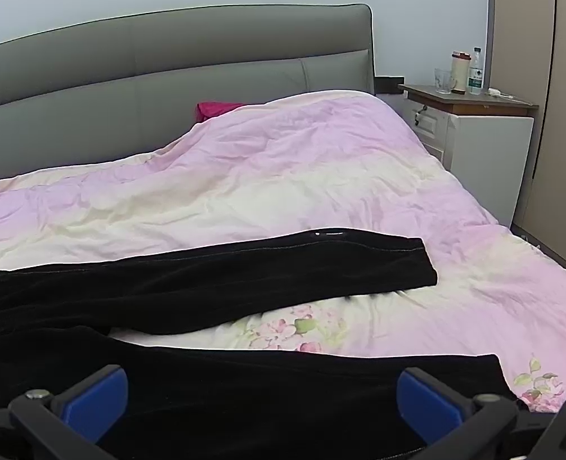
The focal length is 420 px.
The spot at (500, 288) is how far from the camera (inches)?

Roughly 27.9 inches from the viewpoint.

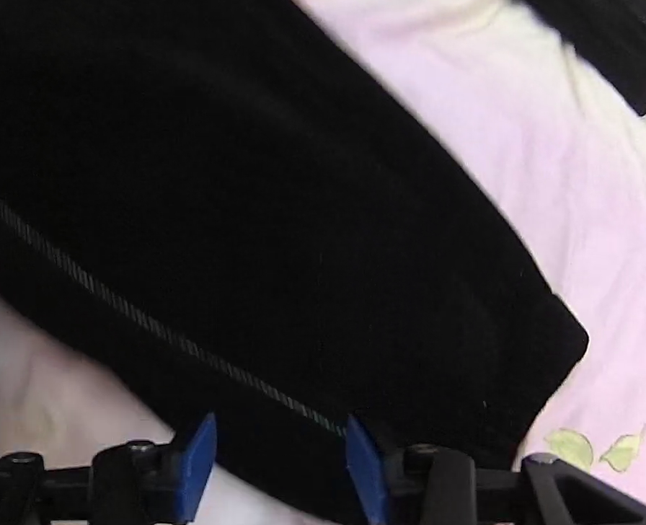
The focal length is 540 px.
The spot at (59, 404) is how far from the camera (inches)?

Roughly 7.7 inches from the viewpoint.

